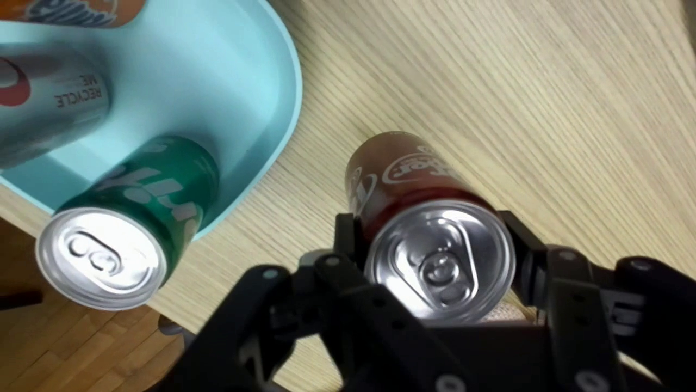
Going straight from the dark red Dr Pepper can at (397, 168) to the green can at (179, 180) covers 5.0 inches.
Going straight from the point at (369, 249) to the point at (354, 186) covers 2.2 inches.
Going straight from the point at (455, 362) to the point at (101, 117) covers 10.0 inches.
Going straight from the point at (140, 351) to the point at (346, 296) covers 55.2 inches.
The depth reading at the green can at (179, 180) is 8.8 inches.
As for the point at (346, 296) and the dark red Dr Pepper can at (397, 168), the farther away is the dark red Dr Pepper can at (397, 168).
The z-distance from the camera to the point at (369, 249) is 5.5 inches.
